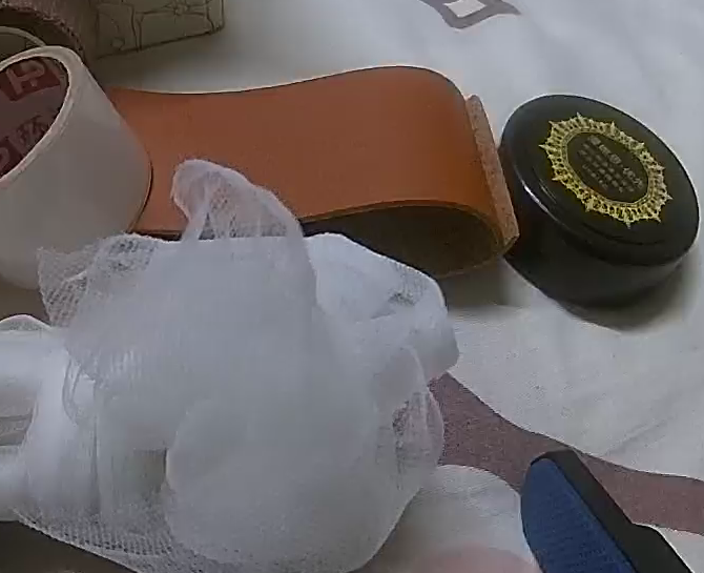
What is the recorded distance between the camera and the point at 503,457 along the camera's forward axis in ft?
0.349

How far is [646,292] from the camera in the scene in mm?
131

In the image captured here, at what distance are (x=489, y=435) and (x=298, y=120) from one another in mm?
73

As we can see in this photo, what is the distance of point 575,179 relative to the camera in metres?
0.125

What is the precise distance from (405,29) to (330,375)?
0.443 ft

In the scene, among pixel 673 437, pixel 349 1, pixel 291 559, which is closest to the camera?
pixel 291 559

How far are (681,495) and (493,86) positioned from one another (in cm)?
11.1

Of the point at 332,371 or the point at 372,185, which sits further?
the point at 372,185

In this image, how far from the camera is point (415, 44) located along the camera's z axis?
0.571 feet

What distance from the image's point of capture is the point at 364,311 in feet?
0.278

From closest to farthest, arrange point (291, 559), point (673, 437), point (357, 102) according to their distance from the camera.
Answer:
point (291, 559), point (673, 437), point (357, 102)

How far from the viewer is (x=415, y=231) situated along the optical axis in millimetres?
130

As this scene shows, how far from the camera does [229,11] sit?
18.2cm

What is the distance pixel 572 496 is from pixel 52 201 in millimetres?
100

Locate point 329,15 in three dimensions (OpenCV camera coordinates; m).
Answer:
(-0.005, -0.080, 0.181)

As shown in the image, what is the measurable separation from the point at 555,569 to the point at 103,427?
7.0 cm

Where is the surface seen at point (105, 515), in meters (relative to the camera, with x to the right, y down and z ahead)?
(-0.030, 0.029, 0.074)

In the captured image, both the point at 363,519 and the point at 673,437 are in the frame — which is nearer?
the point at 363,519

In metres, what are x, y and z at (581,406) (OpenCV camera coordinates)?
(0.043, 0.022, 0.114)

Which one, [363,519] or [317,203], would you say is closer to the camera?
[363,519]

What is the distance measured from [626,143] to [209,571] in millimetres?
120

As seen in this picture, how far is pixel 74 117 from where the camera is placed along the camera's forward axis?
104 mm

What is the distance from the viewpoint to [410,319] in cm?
8.7
